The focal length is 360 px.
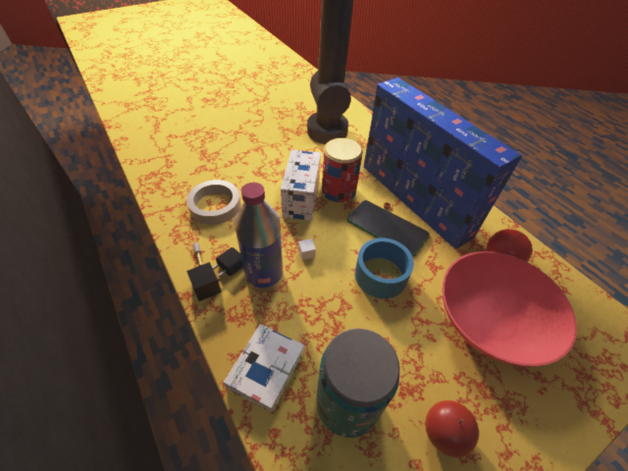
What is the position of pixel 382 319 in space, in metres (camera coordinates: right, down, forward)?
(0.109, 0.134, 0.569)

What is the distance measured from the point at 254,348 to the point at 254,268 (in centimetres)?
11.6

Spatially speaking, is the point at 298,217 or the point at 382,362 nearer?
the point at 382,362

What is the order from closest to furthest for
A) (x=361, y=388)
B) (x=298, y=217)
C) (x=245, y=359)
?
(x=361, y=388), (x=245, y=359), (x=298, y=217)

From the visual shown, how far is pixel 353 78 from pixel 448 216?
238.8cm

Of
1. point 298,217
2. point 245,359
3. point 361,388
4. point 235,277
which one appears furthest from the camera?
point 298,217

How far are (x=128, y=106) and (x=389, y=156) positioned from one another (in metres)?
0.70

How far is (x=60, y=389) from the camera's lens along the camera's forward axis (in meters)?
0.67

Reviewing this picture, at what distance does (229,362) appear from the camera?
51.8 cm

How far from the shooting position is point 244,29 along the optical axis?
1.29 metres

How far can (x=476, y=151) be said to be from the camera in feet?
1.77

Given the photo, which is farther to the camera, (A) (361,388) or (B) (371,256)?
(B) (371,256)

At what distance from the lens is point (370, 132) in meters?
0.74

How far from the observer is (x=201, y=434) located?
1157mm

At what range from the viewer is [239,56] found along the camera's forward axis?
1.15 m

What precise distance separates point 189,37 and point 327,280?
107.8cm

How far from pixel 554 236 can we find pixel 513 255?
1.43 meters

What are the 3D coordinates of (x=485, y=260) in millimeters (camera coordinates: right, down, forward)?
(287, 42, 600)

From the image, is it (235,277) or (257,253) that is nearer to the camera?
(257,253)

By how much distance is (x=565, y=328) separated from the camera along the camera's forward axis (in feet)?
1.72

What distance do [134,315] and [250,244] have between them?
3.774 feet

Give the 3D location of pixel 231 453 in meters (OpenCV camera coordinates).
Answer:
(-0.261, 0.686, 1.124)

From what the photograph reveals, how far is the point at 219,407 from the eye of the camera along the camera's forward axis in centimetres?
120.9
